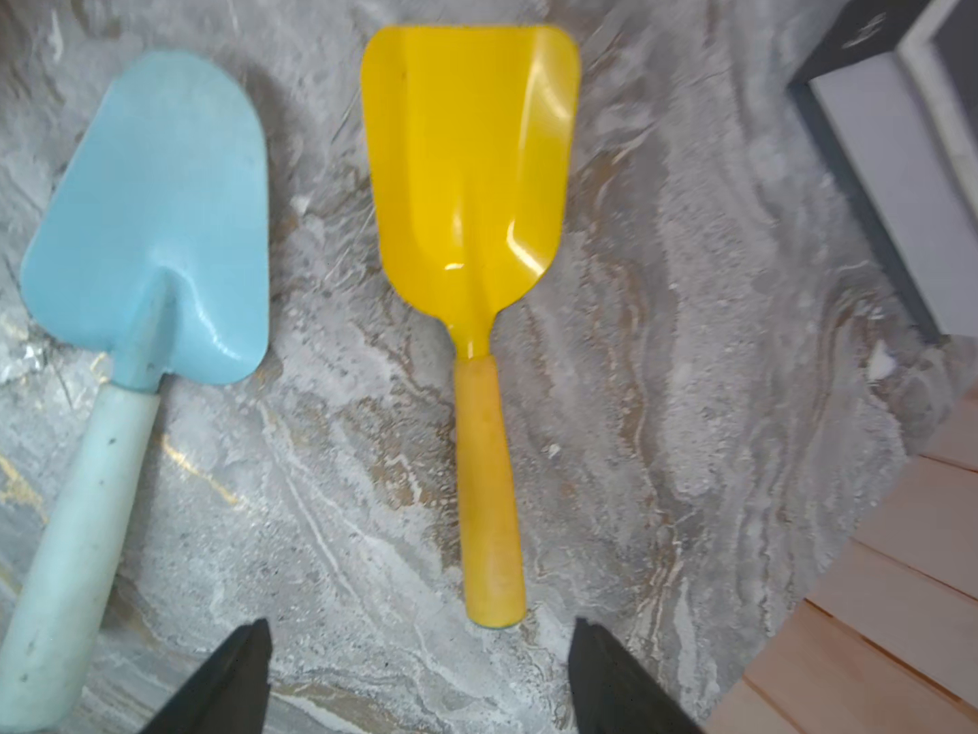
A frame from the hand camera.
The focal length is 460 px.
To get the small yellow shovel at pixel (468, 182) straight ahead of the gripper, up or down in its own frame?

Go up.

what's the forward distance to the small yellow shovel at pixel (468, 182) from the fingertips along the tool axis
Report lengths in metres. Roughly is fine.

0.12 metres more.

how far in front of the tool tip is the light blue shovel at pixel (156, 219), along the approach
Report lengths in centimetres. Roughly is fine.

9 centimetres more.

